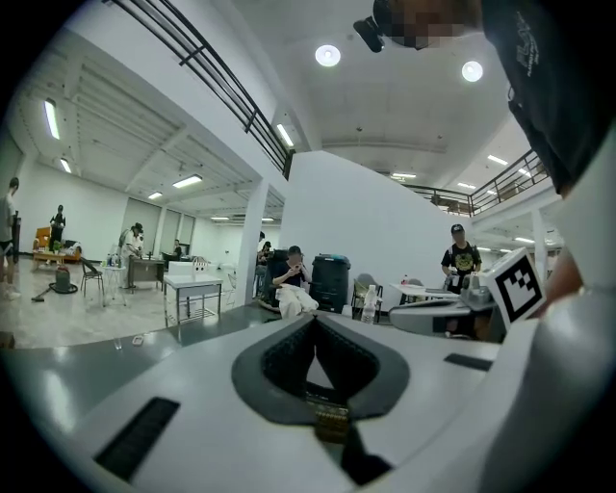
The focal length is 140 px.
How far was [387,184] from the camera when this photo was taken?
111.27 inches

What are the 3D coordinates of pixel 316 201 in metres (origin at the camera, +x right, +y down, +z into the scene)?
(0.122, -0.980, 3.183)

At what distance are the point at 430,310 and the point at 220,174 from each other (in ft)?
12.69

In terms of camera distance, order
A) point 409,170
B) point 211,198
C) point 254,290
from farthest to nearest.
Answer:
1. point 409,170
2. point 211,198
3. point 254,290

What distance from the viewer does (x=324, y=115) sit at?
170.76 inches

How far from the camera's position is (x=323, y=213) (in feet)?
10.18

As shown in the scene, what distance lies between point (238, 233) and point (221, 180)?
102.43 inches

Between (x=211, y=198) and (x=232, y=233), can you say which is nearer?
(x=211, y=198)

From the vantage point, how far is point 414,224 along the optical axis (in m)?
2.61

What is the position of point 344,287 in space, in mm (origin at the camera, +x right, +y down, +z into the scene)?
(510, 648, 2144)

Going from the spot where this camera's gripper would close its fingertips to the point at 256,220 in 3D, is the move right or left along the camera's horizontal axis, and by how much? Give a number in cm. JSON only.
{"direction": "left", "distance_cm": 98.1}

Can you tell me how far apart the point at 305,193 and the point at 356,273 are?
212.7 cm

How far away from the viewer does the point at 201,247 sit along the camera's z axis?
508.8cm

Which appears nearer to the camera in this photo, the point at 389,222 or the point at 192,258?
the point at 389,222

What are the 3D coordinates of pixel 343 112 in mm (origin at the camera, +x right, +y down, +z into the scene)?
(1169, -4821, 4092)

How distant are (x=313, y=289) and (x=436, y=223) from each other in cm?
286.2

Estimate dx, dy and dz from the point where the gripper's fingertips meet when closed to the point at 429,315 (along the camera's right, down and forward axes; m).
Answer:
(0.135, 0.031, 0.026)

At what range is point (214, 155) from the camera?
6.940 ft

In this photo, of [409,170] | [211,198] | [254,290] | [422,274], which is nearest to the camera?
[422,274]

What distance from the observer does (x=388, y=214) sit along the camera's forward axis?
2766mm

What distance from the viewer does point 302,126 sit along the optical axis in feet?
12.38

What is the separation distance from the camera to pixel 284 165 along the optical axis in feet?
11.65

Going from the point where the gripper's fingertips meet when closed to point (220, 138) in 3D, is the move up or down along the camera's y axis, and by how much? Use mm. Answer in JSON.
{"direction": "up", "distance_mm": 1458}

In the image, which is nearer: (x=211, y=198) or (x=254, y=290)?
(x=254, y=290)

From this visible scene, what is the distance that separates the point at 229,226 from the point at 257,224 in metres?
3.85

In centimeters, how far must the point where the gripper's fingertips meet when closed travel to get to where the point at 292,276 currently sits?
189.4

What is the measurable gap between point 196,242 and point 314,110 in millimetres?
6764
